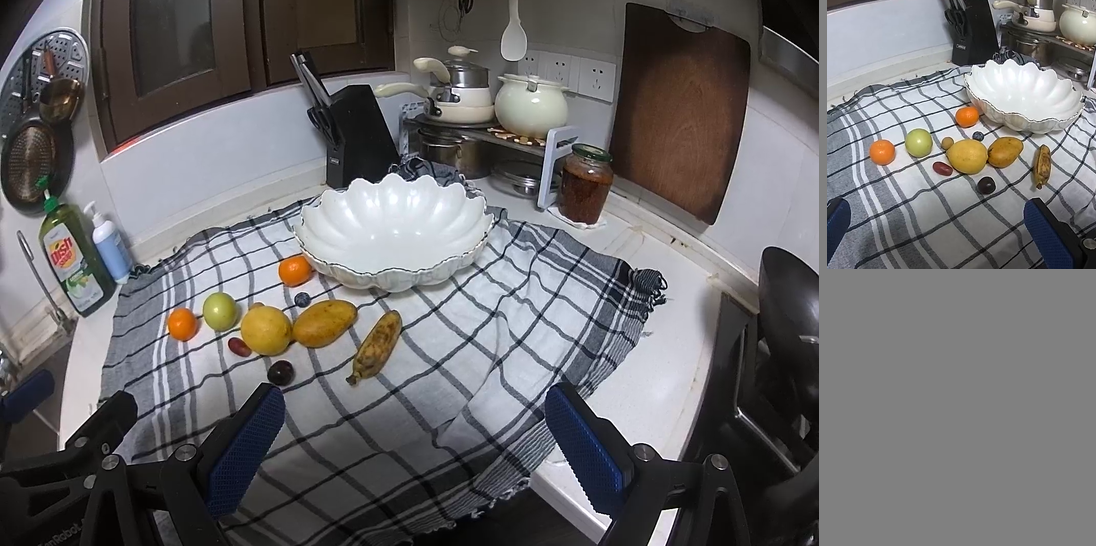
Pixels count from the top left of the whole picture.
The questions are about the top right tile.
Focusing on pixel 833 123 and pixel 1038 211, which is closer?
pixel 1038 211

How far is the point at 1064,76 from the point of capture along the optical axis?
2.276 feet

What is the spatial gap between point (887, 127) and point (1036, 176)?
0.311 m

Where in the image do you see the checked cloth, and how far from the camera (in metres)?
[905,249], 0.236 metres

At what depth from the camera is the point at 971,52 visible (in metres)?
0.648

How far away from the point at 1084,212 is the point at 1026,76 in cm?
39.6

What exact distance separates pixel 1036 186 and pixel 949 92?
34.3 centimetres

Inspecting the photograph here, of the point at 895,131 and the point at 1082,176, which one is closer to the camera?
the point at 1082,176

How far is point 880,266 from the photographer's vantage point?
0.213 meters

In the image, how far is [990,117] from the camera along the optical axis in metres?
0.407

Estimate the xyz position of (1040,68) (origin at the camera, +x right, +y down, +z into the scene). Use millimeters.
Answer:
(287, -233, 695)

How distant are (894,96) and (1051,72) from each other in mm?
433

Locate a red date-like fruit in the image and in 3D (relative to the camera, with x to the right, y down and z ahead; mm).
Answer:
(942, 168), at (-30, 54, 331)

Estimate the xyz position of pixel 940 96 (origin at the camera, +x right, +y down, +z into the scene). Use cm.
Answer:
(-5.3, -10.0, 53.8)

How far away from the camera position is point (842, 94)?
549 millimetres

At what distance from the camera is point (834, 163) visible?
345mm

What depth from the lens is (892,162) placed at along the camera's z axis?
0.355 m

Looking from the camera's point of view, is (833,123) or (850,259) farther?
(833,123)

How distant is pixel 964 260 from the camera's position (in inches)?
9.05
